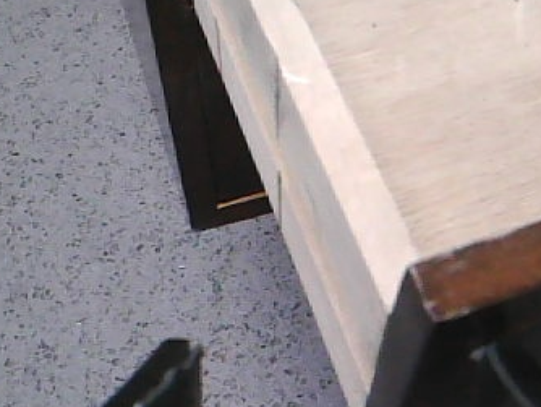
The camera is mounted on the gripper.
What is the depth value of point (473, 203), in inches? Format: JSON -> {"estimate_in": 7.8}
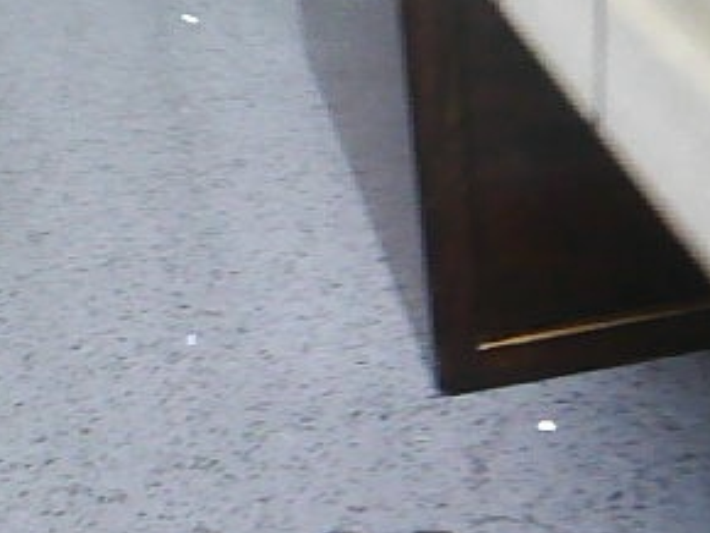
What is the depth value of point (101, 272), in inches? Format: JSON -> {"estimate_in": 15.2}
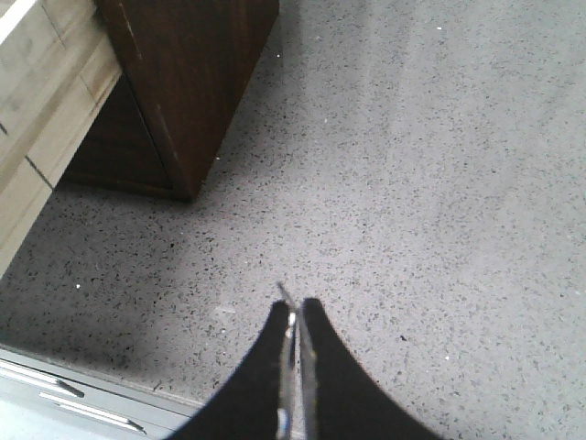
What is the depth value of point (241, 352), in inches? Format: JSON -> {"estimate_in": 10.5}
